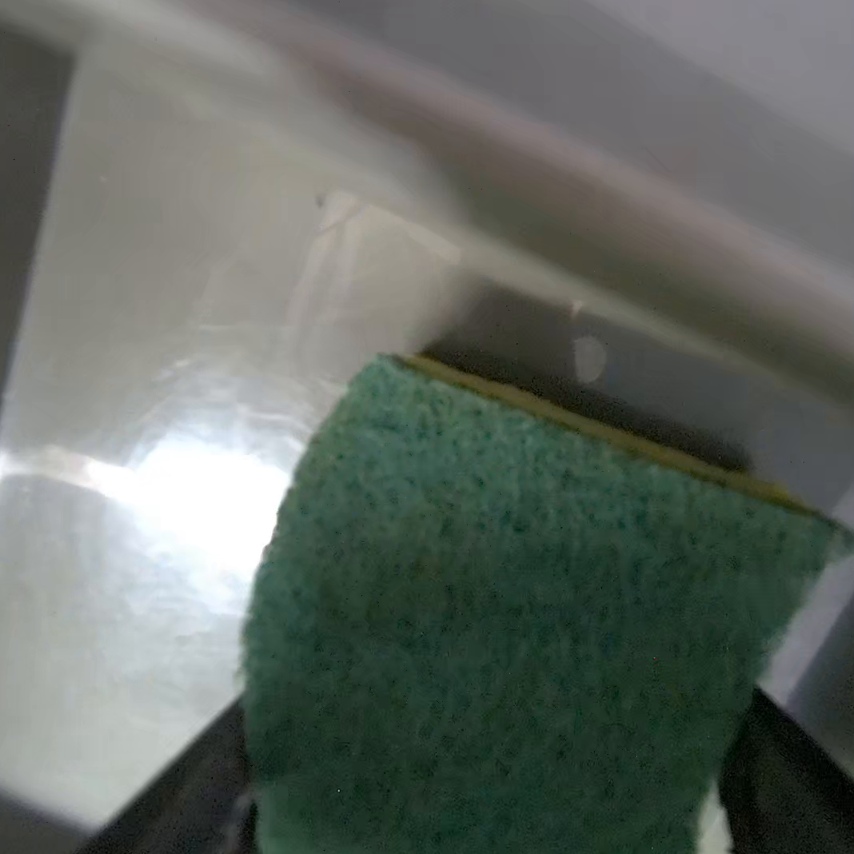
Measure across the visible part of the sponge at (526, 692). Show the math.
Actual size ≈ 6.4 cm
Edge pixels: (250, 596), (723, 761)
Size in pixels = √((723 - 250)² + (761 - 596)²) = 501 px
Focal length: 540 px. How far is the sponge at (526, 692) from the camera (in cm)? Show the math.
Distance = focal length · actual size / size in pixels = 540 · 6.4 / 501 = 6.9 cm
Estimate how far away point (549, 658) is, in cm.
6.8
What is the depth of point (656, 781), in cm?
7.1
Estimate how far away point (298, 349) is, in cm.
8.6
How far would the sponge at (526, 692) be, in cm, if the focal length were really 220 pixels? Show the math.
Distance = focal length · actual size / size in pixels = 220 · 6.4 / 501 = 2.8 cm
